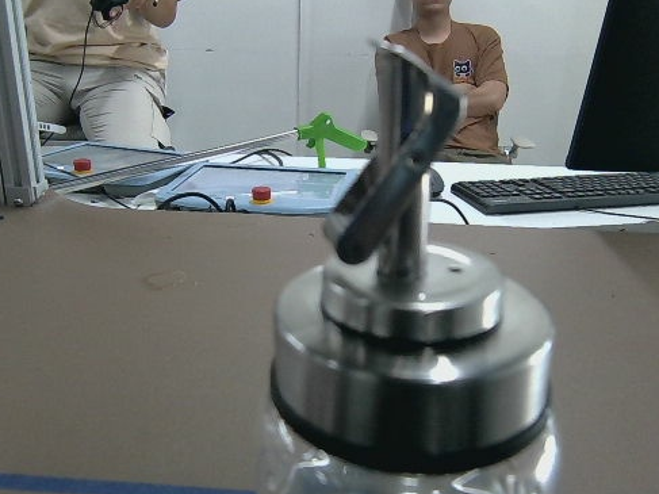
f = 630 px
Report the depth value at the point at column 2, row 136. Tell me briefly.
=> Approximately 24.3 inches.
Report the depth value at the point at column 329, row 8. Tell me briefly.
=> Approximately 92.8 inches.
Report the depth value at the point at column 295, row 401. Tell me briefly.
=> Approximately 4.2 inches.
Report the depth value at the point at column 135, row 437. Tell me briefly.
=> Approximately 13.0 inches.
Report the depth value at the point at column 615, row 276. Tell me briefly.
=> Approximately 21.5 inches.
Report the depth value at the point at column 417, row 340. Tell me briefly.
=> Approximately 4.0 inches.
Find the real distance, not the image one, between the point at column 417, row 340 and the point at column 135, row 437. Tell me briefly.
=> About 10.6 inches, straight-line.
